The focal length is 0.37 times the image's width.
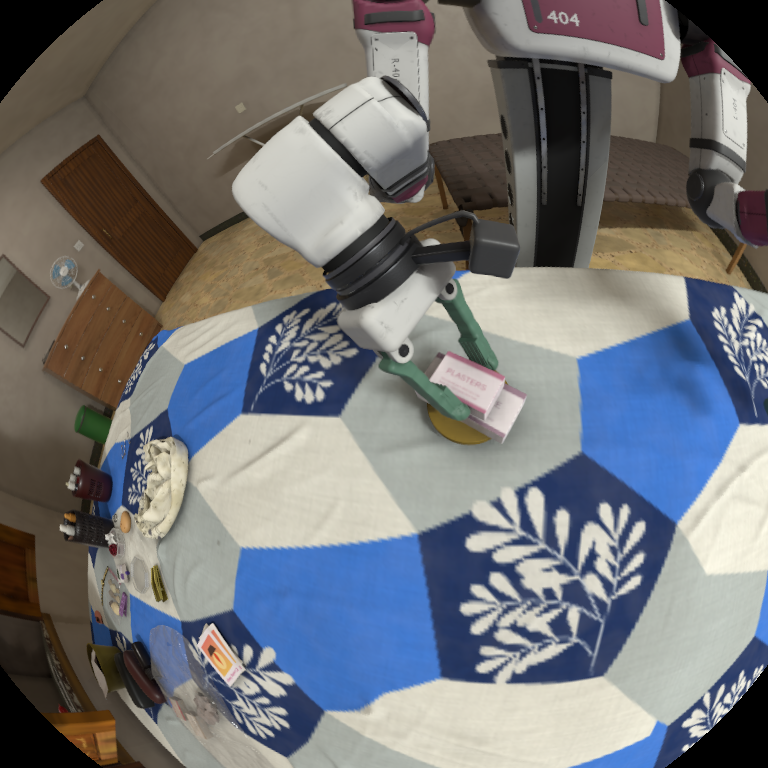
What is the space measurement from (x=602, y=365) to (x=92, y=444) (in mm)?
3255

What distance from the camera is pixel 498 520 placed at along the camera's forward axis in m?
0.253

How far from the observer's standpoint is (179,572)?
32.5 cm

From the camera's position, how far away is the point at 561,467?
25.1cm

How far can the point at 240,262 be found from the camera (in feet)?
6.499

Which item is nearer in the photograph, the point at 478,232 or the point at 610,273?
the point at 478,232

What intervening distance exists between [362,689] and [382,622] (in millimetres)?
105

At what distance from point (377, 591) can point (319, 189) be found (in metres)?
0.352

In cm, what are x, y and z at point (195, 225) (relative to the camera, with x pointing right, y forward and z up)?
(-227.7, 256.8, 191.5)

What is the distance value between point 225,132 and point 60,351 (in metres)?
2.273

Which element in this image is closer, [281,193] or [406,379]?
[281,193]

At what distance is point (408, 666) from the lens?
0.200m

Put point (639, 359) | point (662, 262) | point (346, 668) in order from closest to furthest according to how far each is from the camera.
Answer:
1. point (346, 668)
2. point (639, 359)
3. point (662, 262)

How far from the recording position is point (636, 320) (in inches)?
11.13

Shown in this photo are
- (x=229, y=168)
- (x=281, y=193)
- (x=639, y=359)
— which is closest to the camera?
(x=281, y=193)

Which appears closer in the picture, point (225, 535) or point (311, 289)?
point (225, 535)

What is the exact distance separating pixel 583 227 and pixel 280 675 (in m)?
0.956

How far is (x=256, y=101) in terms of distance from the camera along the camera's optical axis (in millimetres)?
1348

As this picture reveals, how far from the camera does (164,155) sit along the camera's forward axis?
5.363 feet

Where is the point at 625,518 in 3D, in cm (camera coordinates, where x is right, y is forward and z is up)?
(25.2, 20.1, -14.1)

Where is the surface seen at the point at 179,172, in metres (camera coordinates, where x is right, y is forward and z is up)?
(-2.145, 1.871, 2.219)

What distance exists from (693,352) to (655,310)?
86mm

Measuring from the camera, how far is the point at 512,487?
0.262m
